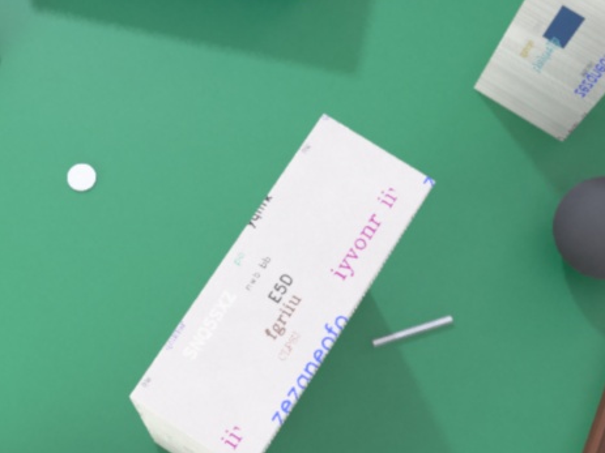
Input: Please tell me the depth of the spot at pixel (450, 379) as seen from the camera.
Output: 65.4 centimeters
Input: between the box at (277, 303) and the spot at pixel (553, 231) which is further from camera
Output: the spot at pixel (553, 231)
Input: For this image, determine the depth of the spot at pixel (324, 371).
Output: 64.9 centimeters
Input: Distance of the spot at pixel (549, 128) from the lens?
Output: 70.2 centimeters
